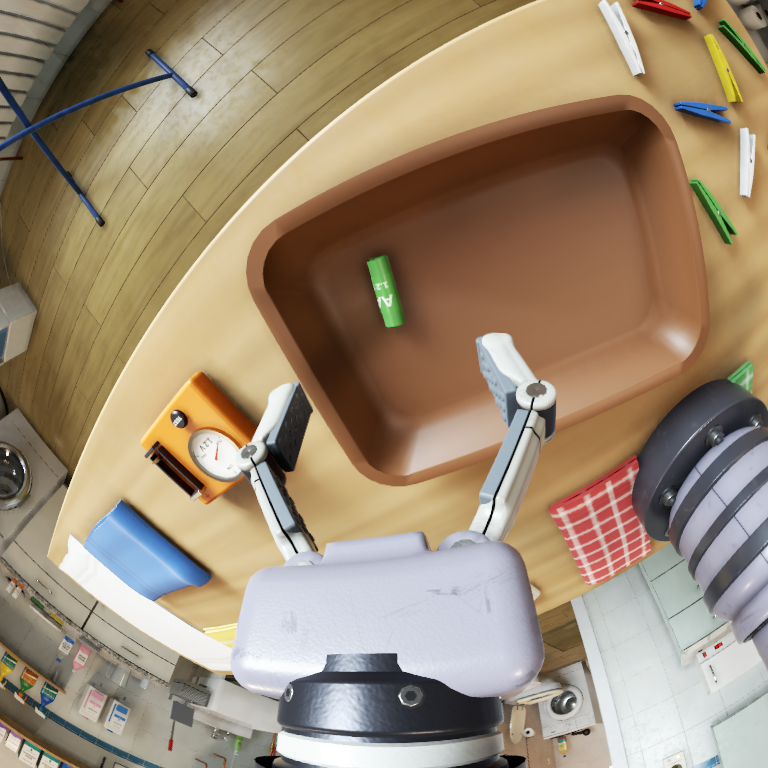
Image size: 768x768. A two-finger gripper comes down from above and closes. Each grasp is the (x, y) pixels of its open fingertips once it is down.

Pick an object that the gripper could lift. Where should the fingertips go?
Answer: [[733, 154], [756, 172]]

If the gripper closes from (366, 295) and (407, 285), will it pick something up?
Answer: Yes

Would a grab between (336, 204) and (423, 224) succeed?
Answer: No

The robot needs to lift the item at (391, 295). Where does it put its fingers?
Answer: [[360, 296], [413, 284]]

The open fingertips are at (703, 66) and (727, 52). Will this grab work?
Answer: Yes

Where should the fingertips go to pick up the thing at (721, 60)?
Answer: [[703, 30], [738, 110]]

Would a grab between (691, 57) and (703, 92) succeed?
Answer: No

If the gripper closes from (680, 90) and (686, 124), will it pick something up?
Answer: Yes

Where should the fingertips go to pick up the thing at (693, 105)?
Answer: [[695, 93], [705, 130]]

